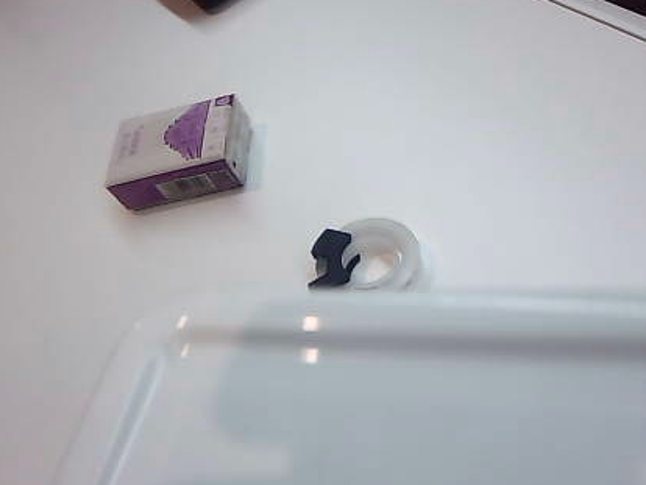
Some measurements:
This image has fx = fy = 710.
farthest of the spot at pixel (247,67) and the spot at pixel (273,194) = The spot at pixel (247,67).
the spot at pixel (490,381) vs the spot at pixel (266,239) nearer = The spot at pixel (490,381).
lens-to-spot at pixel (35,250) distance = 17.2 inches.
